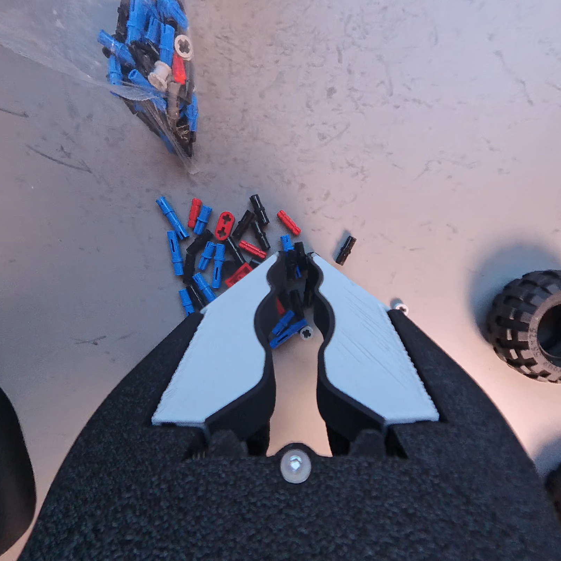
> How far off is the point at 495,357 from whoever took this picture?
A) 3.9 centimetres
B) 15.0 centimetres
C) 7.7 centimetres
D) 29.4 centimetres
B
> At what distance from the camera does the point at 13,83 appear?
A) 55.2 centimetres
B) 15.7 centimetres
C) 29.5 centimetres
B
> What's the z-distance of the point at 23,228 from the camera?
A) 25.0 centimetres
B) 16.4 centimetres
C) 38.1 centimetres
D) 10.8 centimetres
B
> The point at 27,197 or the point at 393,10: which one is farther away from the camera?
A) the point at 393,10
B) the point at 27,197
B
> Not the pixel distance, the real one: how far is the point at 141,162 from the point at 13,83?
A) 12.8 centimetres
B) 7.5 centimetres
B
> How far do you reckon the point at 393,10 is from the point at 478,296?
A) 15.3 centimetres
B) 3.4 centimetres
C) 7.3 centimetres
A
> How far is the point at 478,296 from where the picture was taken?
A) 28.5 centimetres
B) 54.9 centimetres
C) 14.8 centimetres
C
